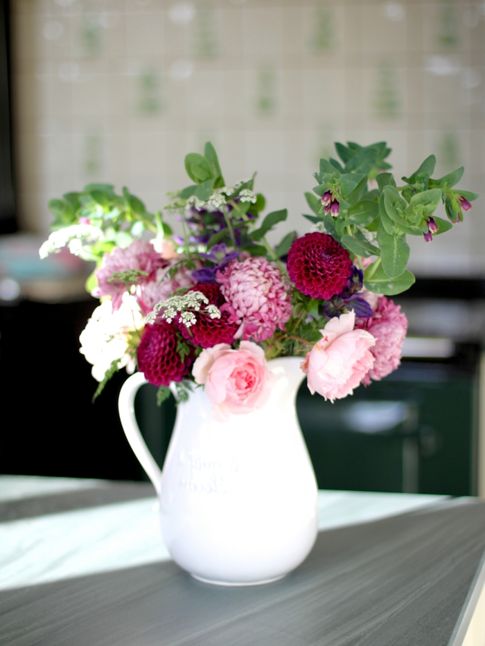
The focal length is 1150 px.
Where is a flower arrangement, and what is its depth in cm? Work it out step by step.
Location: (255, 280)
Edges: (92, 294), (470, 208)
Size in pixels = √((470 − 92)² + (294 − 208)²) = 388 px
Physical size ≈ 36.7 cm
Distance = focal length × physical size / size in pixels = 1150 × 36.7 / 388 = 108.8 cm
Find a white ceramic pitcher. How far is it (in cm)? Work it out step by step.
Location: (233, 484)
Edges: (202, 388), (258, 581)
Size in pixels = √((258 − 202)² + (581 − 388)²) = 201 px
Physical size ≈ 19.8 cm
Distance = focal length × physical size / size in pixels = 1150 × 19.8 / 201 = 113.3 cm
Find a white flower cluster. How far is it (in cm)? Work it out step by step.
Location: (111, 336)
Edges: (93, 376), (128, 295)
Size in pixels = √((128 − 93)² + (376 − 295)²) = 88 px
Physical size ≈ 8.8 cm
Distance = focal length × physical size / size in pixels = 1150 × 8.8 / 88 = 115.0 cm
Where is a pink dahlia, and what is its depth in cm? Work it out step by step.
Location: (384, 338)
Edges: (379, 380), (389, 300)
Size in pixels = √((389 − 379)² + (380 − 300)²) = 81 px
Physical size ≈ 7.8 cm
Distance = focal length × physical size / size in pixels = 1150 × 7.8 / 81 = 110.7 cm
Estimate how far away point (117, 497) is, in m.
1.43
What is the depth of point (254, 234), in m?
1.15
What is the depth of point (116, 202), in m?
1.23
